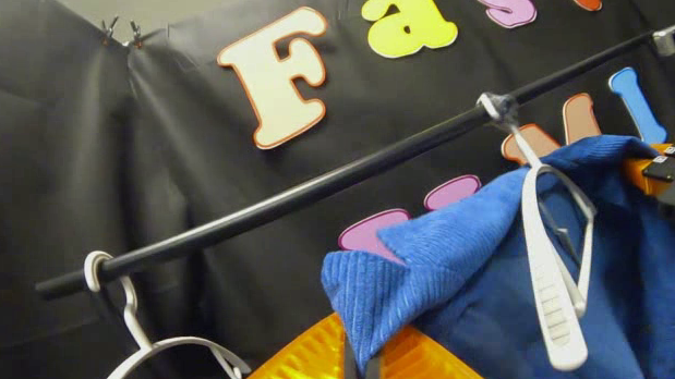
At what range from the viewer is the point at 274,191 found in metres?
0.667

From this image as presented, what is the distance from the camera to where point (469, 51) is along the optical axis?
0.720m

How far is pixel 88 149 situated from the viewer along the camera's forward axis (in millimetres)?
475

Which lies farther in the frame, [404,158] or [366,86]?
[366,86]

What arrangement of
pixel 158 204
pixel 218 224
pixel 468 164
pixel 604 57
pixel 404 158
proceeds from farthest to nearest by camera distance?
pixel 468 164, pixel 158 204, pixel 604 57, pixel 404 158, pixel 218 224

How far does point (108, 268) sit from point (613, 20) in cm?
140.5

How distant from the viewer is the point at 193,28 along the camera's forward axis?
2.396 feet

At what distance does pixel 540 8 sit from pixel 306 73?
72.8 centimetres

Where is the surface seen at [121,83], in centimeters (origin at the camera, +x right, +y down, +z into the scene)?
(-49.8, -25.4, 65.0)

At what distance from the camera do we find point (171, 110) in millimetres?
688

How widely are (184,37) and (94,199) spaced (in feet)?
1.718

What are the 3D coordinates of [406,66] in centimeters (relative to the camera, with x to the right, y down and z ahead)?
(14.9, -30.2, 70.6)

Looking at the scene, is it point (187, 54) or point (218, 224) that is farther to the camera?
point (187, 54)

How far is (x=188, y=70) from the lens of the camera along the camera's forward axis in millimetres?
706

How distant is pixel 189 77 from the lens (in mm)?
702

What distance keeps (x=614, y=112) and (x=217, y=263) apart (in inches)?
40.51

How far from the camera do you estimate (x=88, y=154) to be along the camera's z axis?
472 mm

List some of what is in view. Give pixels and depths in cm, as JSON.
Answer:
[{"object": "rail", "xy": [339, 175], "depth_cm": 23.7}]
